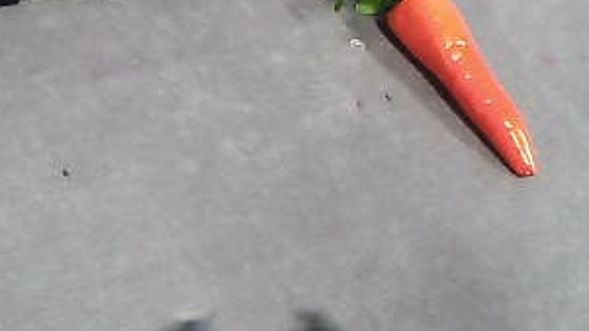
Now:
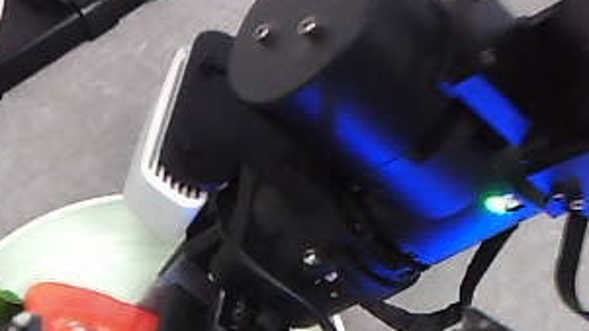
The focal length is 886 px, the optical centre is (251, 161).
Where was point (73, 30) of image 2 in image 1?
out of view
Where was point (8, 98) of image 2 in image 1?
out of view
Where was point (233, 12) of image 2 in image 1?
out of view
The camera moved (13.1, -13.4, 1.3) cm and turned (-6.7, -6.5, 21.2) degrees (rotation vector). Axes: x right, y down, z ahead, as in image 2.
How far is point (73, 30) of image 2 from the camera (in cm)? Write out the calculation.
Same point in image 1: out of view, so can't triangulate
Estimated depth ~ 54.3 cm
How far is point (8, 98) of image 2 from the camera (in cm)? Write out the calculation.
Same point in image 1: out of view, so can't triangulate
Estimated depth ~ 52.7 cm
